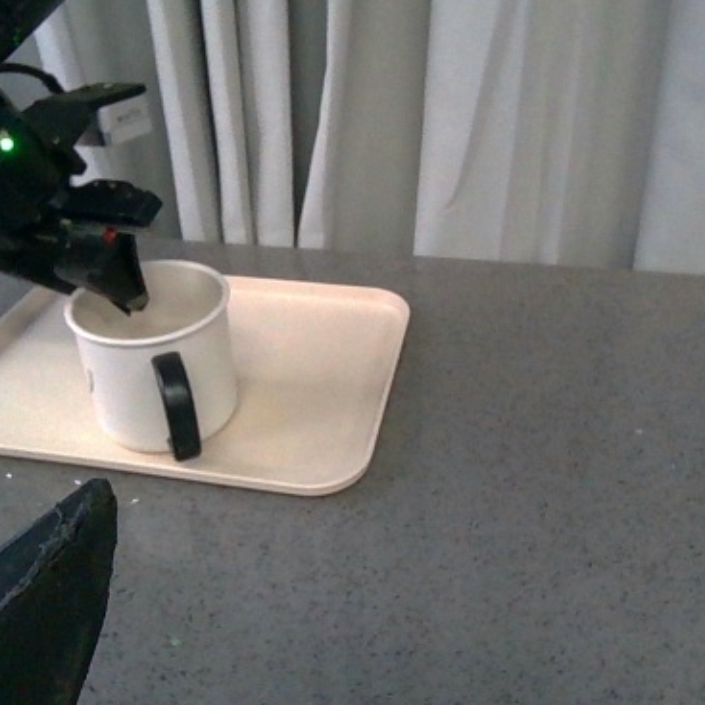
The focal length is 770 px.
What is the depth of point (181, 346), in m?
0.42
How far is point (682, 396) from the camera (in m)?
0.51
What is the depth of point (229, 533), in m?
0.41
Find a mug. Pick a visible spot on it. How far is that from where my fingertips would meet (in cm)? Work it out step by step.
Where the fingertips would meet: pixel (431, 505), depth ≈ 10.0 cm
Mug: pixel (160, 364), depth ≈ 41.0 cm
Forward = object depth - fingertip depth = 41.0 - 10.0 = 31.0 cm
Right of the fingertips ≈ -12.1 cm
Down from the fingertips ≈ -0.6 cm
Distance = √(forward² + right² + down²) = √(31.0² + (-12.1)² + (-0.6)²) = 33.3 cm
